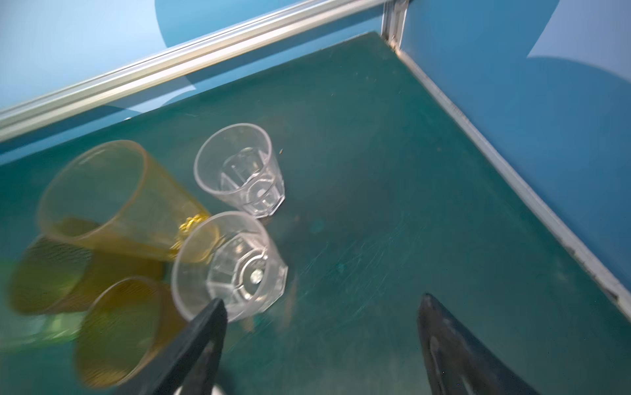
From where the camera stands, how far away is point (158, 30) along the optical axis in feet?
1.148

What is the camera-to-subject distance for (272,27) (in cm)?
35.7

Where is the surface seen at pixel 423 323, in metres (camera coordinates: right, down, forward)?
(0.044, 0.055, 0.092)

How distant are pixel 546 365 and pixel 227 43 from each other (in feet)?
1.695

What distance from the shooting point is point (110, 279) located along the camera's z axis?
20.8 centimetres

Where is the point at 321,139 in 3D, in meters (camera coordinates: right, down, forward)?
(0.006, -0.061, 0.340)

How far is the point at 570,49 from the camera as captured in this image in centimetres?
21.9

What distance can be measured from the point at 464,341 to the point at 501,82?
33.7 centimetres

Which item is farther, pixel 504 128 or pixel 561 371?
pixel 504 128

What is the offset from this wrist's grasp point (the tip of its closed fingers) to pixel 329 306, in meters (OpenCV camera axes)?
(0.014, 0.073, 0.141)

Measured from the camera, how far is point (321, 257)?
0.260 m

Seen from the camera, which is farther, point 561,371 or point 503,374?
point 561,371

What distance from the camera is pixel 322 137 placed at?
34.1cm

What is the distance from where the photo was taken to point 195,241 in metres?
0.199

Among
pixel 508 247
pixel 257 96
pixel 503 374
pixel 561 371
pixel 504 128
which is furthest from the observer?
pixel 257 96

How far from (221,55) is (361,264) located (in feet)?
1.192

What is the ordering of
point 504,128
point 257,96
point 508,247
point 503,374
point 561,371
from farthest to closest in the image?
point 257,96 → point 504,128 → point 508,247 → point 561,371 → point 503,374

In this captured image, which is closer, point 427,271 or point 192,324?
point 192,324

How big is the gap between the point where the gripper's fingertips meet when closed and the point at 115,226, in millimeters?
163

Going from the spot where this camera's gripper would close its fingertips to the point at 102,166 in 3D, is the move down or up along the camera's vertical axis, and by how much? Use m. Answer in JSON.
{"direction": "up", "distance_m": 0.063}

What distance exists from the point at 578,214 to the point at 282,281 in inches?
12.82

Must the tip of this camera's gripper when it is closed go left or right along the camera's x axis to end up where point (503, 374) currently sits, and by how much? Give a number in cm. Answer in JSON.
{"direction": "right", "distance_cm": 5.1}

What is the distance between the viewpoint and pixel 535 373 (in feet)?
0.626

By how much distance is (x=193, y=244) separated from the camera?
0.198m

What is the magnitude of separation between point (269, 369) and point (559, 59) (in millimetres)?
414

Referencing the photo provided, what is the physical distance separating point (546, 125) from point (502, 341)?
0.726ft

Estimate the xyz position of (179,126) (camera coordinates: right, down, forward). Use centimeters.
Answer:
(-24.8, -9.3, 39.9)
